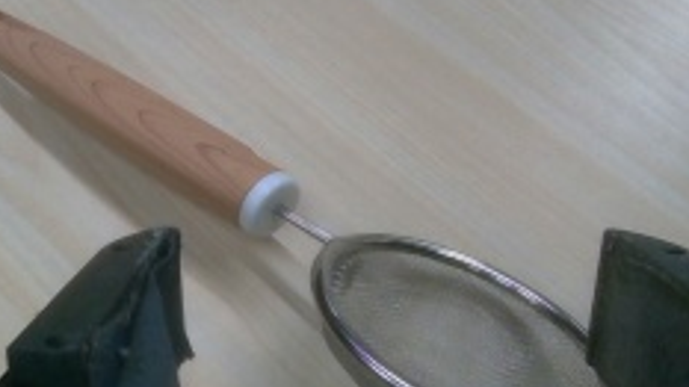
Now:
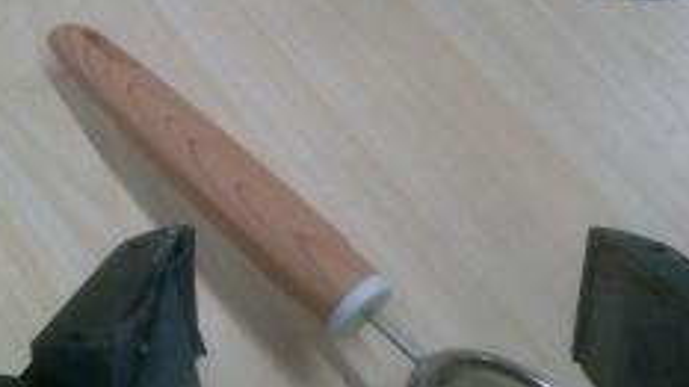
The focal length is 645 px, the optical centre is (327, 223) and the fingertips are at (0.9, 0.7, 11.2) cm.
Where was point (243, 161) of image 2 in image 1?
[144, 92]
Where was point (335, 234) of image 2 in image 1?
[238, 144]
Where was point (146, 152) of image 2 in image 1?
[53, 103]
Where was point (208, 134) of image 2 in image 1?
[109, 76]
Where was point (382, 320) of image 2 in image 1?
[294, 215]
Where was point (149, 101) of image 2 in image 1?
[50, 57]
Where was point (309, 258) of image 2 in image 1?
[211, 163]
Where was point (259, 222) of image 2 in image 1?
[161, 139]
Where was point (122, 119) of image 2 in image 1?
[28, 78]
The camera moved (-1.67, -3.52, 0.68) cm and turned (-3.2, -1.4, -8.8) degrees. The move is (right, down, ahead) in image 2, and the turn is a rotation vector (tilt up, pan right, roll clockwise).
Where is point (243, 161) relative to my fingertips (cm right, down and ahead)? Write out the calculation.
Same point in image 1: (144, 92)
Lens distortion: small
With the camera's turn undone = (144, 92) rotated by (3.2, 1.4, 8.8) degrees = (183, 29)
Disparity in y = 29 − 161 = -132 px
Pixels from centre = 29 − 223 = -194 px
Depth = (focal length × move down − pixels from centre × move ahead) / disparity = (645 × (-3.52) − (-194) × 0.68) / (-132) = (-2270.4 − (-131.92)) / (-132) = -2138.48 / (-132) = 16.2 cm
Right of the camera = (x − centre x) × depth / focal length = (243 − 327) × 16.2 / 645 = -2.1 cm
Down from the camera = (y − centre y) × depth / focal length = (161 − 223) × 16.2 / 645 = -1.6 cm
From the fingertips = (right, down, depth) − fingertips = (-2.1, -1.6, 16.2) − (0.9, 0.7, 11.2) = (-3.0, -2.3, 5.0) cm
If I closed now, would that point be between the fingertips? no
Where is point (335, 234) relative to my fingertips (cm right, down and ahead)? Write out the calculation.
Same point in image 1: (238, 144)
Lens distortion: small
With the camera's turn undone = (238, 144) rotated by (3.2, 1.4, 8.8) degrees = (269, 96)
Disparity in y = 96 − 234 = -138 px
Pixels from centre = 96 − 223 = -127 px
Depth = (focal length × move down − pixels from centre × move ahead) / disparity = (645 × (-3.52) − (-127) × 0.68) / (-138) = (-2270.4 − (-86.36)) / (-138) = -2184.04 / (-138) = 15.8 cm
Right of the camera = (x − centre x) × depth / focal length = (335 − 327) × 15.8 / 645 = 0.2 cm
Down from the camera = (y − centre y) × depth / focal length = (234 − 223) × 15.8 / 645 = 0.3 cm
From the fingertips = (right, down, depth) − fingertips = (0.2, 0.3, 15.8) − (0.9, 0.7, 11.2) = (-0.7, -0.4, 4.6) cm
If I closed now, would that point be between the fingertips? no
